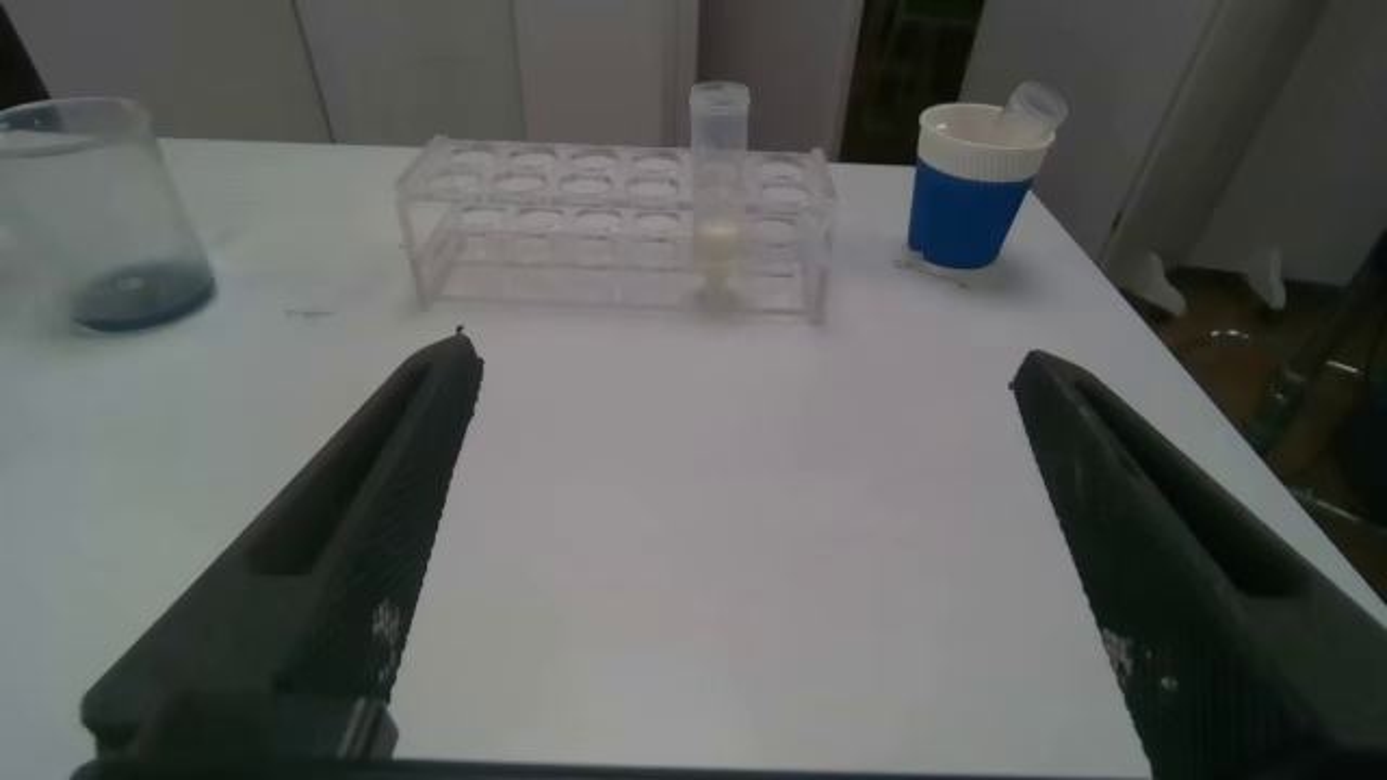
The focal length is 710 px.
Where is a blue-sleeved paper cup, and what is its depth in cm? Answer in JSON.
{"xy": [976, 165], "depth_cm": 40.3}
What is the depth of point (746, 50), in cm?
118.5
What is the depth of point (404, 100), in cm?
134.7
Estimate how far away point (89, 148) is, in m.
0.331
